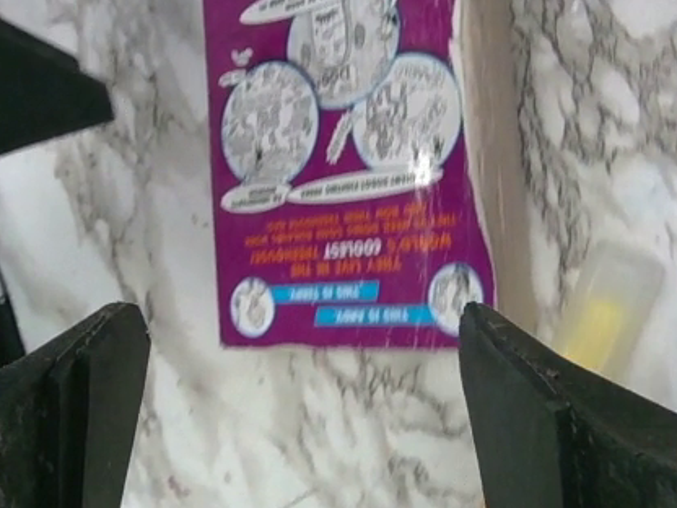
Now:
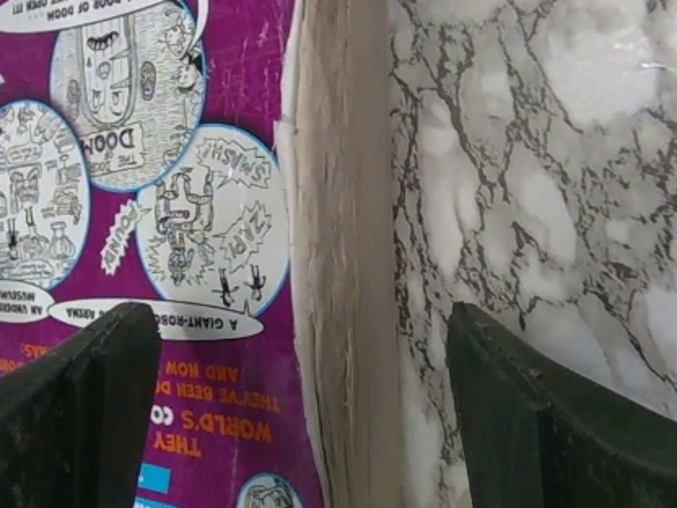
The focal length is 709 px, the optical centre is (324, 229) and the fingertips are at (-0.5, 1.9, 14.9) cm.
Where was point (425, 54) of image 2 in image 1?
[533, 9]
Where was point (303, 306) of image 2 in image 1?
[473, 148]
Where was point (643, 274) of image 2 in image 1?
out of view
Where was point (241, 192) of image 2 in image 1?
[425, 93]
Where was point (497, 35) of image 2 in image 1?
out of view
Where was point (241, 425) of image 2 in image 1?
[429, 240]
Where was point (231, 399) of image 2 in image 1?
[422, 225]
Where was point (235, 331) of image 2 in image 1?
[423, 179]
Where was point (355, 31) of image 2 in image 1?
out of view
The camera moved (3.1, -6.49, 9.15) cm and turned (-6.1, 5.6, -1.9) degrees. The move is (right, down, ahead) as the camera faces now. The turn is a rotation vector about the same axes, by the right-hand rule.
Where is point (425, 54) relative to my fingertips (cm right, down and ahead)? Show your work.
Same point in image 1: (533, 9)
Lens distortion: small
With the camera's turn undone = (533, 9) rotated by (6.1, -5.6, 1.9) degrees = (475, -64)
Parallax in y = -64 - 54 = -118 px
Pixels from centre = -64 - 229 = -293 px
Depth = (focal length · move down - pixels from centre · move ahead) / parallax = (709 · (-6.49) - (-293) · 9.15) / (-118) = (-4601.41 - (-2680.95)) / (-118) = -1920.46 / (-118) = 16.3 cm
Right of the camera = (x - centre x) · depth / focal length = (425 - 324) · 16.3 / 709 = 2.3 cm
Down from the camera = (y - centre y) · depth / focal length = (54 - 229) · 16.3 / 709 = -4.0 cm
Offset = (right, down, depth) - fingertips = (2.3, -4.0, 16.3) - (-0.5, 1.9, 14.9) = (2.8, -5.9, 1.4) cm
Would closing now pinch that exact spot? no
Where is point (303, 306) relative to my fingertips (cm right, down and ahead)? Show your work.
Same point in image 1: (473, 148)
Lens distortion: small
With the camera's turn undone = (473, 148) rotated by (6.1, -5.6, 1.9) degrees = (408, 76)
Parallax in y = 76 - 306 = -230 px
Pixels from centre = 76 - 229 = -153 px
Depth = (focal length · move down - pixels from centre · move ahead) / parallax = (709 · (-6.49) - (-153) · 9.15) / (-230) = (-4601.41 - (-1399.95)) / (-230) = -3201.46 / (-230) = 13.9 cm
Right of the camera = (x - centre x) · depth / focal length = (303 - 324) · 13.9 / 709 = -0.4 cm
Down from the camera = (y - centre y) · depth / focal length = (306 - 229) · 13.9 / 709 = 1.5 cm
Offset = (right, down, depth) - fingertips = (-0.4, 1.5, 13.9) - (-0.5, 1.9, 14.9) = (0.1, -0.4, -1.0) cm
Would closing now pinch that exact spot? maybe
